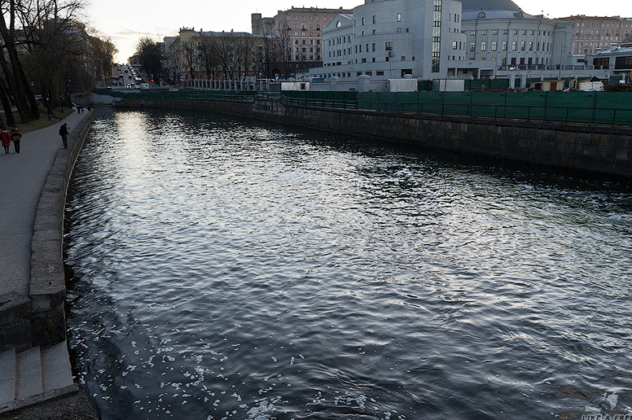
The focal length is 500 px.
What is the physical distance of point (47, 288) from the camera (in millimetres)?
8510

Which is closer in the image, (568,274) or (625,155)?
(568,274)

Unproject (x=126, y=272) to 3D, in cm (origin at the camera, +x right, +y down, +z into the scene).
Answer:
(-480, 158, 1249)

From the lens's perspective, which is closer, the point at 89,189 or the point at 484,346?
the point at 484,346

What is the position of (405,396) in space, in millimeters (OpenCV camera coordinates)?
(1360, 2855, 7648)

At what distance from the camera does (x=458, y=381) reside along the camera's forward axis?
8.03 m

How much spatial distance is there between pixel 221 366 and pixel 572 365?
5.92m

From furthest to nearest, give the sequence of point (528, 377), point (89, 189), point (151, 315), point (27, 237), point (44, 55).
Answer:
point (44, 55) > point (89, 189) > point (27, 237) > point (151, 315) > point (528, 377)

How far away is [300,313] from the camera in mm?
10351

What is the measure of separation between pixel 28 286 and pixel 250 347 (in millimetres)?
4181

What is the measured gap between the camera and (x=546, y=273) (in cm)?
1250

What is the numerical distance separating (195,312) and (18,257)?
4.08 meters

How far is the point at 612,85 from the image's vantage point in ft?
200

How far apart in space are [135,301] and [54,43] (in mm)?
41007

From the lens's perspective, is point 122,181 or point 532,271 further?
point 122,181

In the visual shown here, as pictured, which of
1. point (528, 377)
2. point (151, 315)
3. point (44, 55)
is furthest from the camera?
point (44, 55)

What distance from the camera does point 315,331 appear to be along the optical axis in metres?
9.64

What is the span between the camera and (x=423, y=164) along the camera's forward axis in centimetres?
2907

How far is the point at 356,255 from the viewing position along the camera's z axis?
13.8 meters

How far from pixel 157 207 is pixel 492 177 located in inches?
632

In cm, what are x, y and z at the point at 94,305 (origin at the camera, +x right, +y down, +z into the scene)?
(-478, 207, 1064)

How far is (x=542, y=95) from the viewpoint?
2811cm

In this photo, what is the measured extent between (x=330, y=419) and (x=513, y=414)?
2646mm
